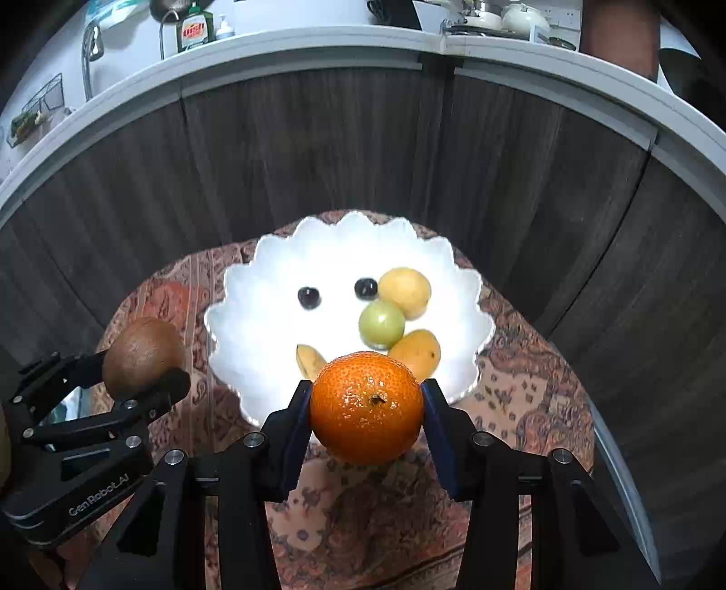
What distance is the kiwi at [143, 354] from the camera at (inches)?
The kiwi at [143, 354] sits about 4.5 inches away.

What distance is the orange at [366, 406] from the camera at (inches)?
The orange at [366, 406] sits about 3.7 inches away.

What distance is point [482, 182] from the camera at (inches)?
Point [482, 182] sits about 15.6 inches away.

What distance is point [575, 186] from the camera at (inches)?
Point [575, 186] sits about 9.4 inches away.

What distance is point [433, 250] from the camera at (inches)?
Point [433, 250] sits about 12.7 inches away.

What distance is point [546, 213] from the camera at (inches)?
Point [546, 213] sits about 11.8 inches away.

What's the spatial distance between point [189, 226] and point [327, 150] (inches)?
roughly 11.2 inches

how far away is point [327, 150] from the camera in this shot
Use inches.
About 16.7 inches.

